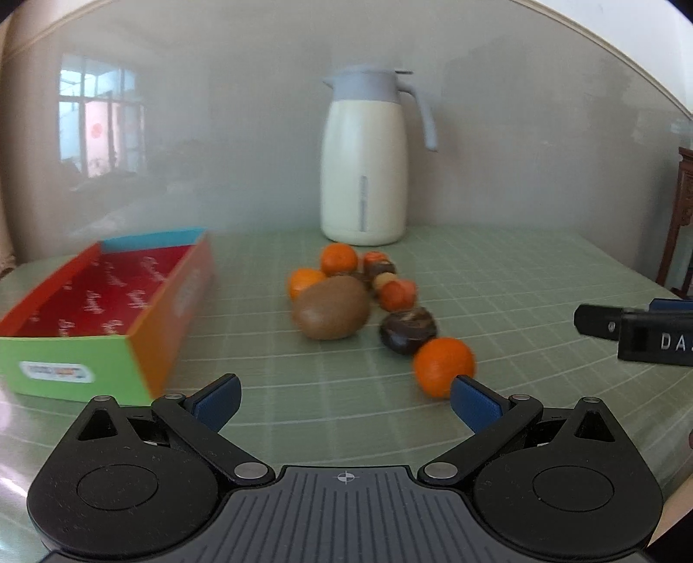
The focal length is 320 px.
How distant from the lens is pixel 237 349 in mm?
242

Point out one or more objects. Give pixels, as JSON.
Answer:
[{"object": "box", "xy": [108, 329]}]

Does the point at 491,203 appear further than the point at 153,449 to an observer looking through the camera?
Yes

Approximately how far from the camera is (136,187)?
18.64 inches

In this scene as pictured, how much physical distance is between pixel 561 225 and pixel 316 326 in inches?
26.85

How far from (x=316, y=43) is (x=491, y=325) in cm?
50.5

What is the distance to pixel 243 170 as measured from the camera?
0.50m

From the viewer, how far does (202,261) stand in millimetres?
314

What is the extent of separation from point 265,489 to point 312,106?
54.7 centimetres

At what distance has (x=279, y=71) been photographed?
0.43 metres

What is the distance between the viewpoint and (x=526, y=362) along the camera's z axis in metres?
0.23

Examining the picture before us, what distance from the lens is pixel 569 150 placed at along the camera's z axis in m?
0.55

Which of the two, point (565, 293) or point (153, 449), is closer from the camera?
point (153, 449)

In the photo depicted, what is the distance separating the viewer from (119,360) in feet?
0.51

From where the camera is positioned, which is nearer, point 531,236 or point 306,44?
point 306,44

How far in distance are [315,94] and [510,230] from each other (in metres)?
0.44

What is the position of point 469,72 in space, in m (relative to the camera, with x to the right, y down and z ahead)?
(0.229, -0.422, 0.460)

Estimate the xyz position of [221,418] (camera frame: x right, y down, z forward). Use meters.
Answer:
(-0.047, 0.045, 0.111)
